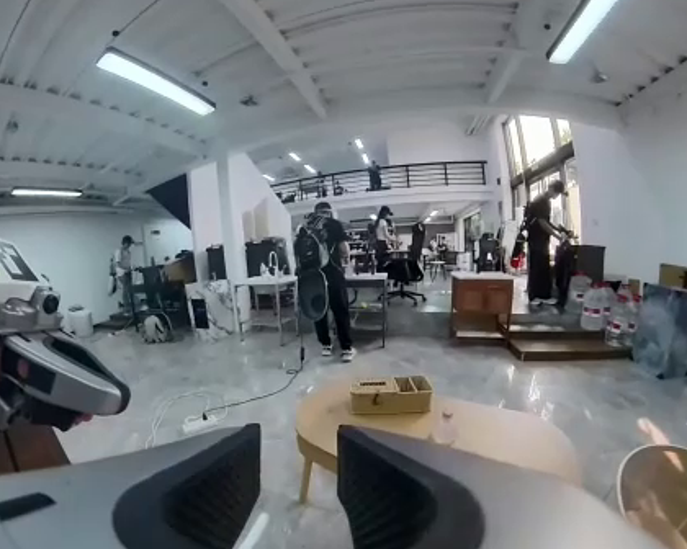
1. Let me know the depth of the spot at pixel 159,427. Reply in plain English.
1.19 m, roughly.
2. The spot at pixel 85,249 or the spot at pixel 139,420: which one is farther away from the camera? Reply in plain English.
The farther one is the spot at pixel 85,249.
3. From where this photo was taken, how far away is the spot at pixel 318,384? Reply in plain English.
That's 1.92 m.
